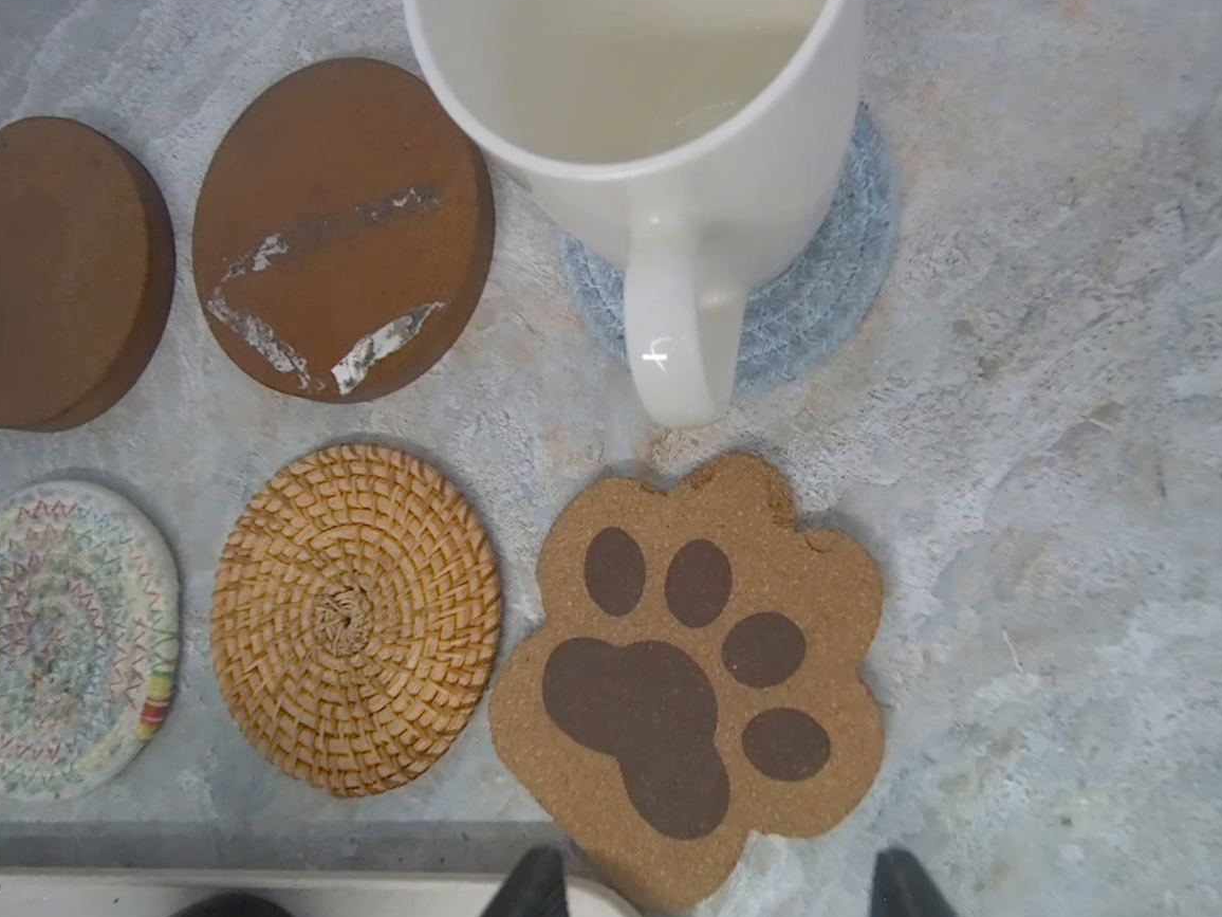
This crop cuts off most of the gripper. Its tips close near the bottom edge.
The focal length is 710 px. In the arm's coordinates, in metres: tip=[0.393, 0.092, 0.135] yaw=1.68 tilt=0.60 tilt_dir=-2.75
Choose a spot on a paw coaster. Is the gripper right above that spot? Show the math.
Paw coaster: at (682, 718)
Spot straight below the gripper: (783, 714)
Gap right in the image ≈ -0.030 m
Gap up in the image ≈ -0.002 m
Image right, in the arm's axes = (cos(yaw), sin(yaw)) = (cos(1.68), sin(1.68)) = (-0.109, 0.994)
Image up, in the arm's axes = (-sin(yaw), cos(yaw)) = (-0.994, -0.109)
Move = gap right · image right + gap up · image up = -0.030 · (-0.109, 0.994) + (-0.002) · (-0.994, -0.109) = (0.005, -0.030) m
Goal = tip + move = (0.393, 0.092) + (0.005, -0.030) = (0.398, 0.062) m
Length of the move = √(0.005² + (-0.030)²) = 0.030 m
Lined up (within 0.02 m)? 0.030 ≥ 0.02, so no
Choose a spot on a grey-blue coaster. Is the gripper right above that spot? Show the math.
Grey-blue coaster: at (802, 313)
Spot straight below the gripper: (783, 714)
Gap right in the image ≈ 0.008 m
Gap up in the image ≈ 0.110 m
Image right, in the arm's axes = (cos(yaw), sin(yaw)) = (cos(1.68), sin(1.68)) = (-0.109, 0.994)
Image up, in the arm's axes = (-sin(yaw), cos(yaw)) = (-0.994, -0.109)
Move = gap right · image right + gap up · image up = 0.008 · (-0.109, 0.994) + 0.110 · (-0.994, -0.109) = (-0.110, -0.004) m
Goal = tip + move = (0.393, 0.092) + (-0.110, -0.004) = (0.283, 0.088) m
Length of the move = √((-0.110)² + (-0.004)²) = 0.110 m
Lined up (within 0.02 m)? 0.110 ≥ 0.02, so no
